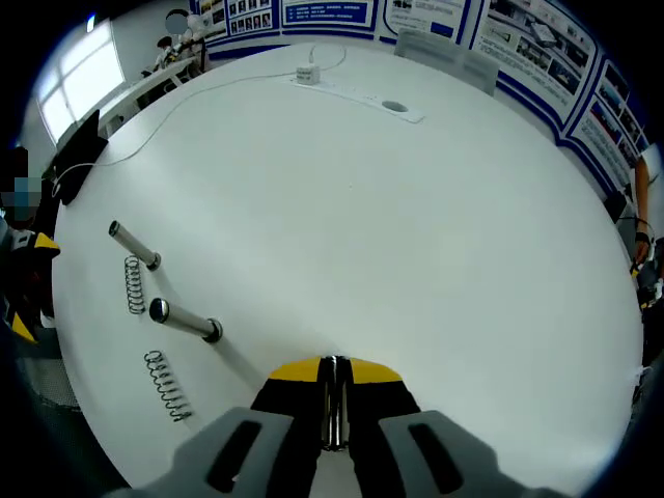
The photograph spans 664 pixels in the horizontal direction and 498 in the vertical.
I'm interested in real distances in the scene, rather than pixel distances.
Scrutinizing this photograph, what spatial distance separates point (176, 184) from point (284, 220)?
144mm

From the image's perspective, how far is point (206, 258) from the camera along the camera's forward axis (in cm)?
14.7

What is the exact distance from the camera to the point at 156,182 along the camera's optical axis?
0.610 ft

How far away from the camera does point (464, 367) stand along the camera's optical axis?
4.70 inches

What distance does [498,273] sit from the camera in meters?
0.15

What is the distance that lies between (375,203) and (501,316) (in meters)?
0.14

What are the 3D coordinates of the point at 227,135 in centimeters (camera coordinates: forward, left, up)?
(22.2, 13.7, 15.3)

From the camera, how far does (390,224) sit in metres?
0.17

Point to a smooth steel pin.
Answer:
[332,416]

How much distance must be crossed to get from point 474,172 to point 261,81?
1.395 feet

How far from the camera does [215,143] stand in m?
0.21

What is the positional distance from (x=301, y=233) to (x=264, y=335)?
7.7 centimetres

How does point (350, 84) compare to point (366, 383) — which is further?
point (350, 84)

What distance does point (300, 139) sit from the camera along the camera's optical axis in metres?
0.21

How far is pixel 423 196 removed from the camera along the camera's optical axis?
18.5cm

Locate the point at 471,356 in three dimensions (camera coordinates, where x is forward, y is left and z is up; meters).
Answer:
(0.123, -0.097, -0.072)

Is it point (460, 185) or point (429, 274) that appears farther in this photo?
point (460, 185)
